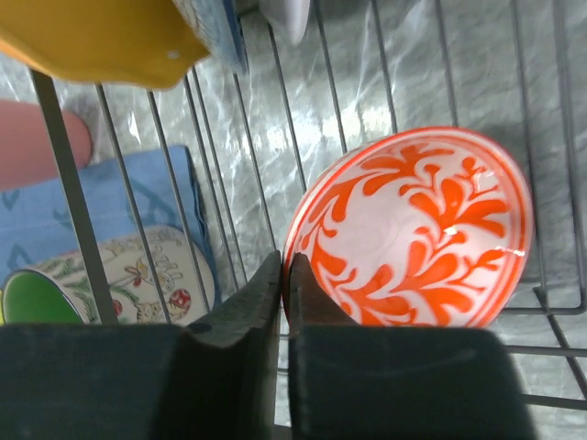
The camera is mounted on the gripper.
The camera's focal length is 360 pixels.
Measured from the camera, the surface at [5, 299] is 24.5 centimetres away.
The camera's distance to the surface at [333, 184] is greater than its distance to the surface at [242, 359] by 9.6 centimetres.
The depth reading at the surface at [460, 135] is 13.7 centimetres.
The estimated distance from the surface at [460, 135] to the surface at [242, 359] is 12.3 centimetres.
